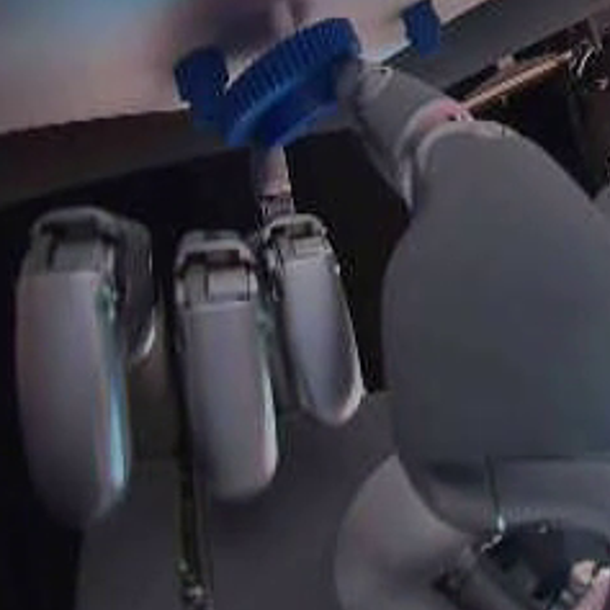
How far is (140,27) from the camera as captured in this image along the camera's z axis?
0.098 meters

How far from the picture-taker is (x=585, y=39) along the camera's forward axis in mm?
831

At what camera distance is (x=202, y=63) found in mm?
128

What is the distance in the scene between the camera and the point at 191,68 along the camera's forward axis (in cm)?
12.9

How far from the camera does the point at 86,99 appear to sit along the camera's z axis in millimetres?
124

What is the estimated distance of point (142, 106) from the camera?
156 mm

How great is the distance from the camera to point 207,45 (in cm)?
12.8

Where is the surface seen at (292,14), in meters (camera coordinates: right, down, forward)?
(-0.009, -0.101, 0.131)

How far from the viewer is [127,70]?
0.120m

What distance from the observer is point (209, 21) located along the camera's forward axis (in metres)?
0.113
